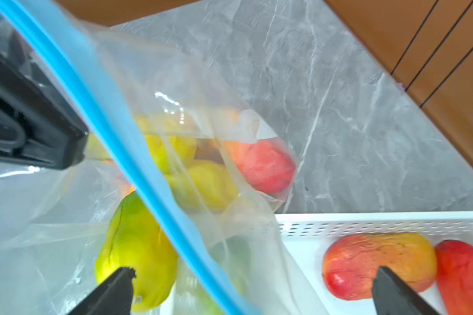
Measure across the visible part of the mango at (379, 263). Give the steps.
True size ≈ 11.5 cm
Edge pixels: (322, 271), (435, 257)
Apparent size = sqrt((435 - 322)^2 + (271 - 257)^2) = 114 px
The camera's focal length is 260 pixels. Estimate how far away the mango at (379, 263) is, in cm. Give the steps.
Depth = focal length * true size / apparent size = 260 * 11.5 / 114 = 26.2 cm
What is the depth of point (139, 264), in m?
0.153
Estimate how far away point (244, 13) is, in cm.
51.5
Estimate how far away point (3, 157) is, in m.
0.083
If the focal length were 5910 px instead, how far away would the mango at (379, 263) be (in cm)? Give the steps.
Depth = focal length * true size / apparent size = 5910 * 11.5 / 114 = 596.2 cm
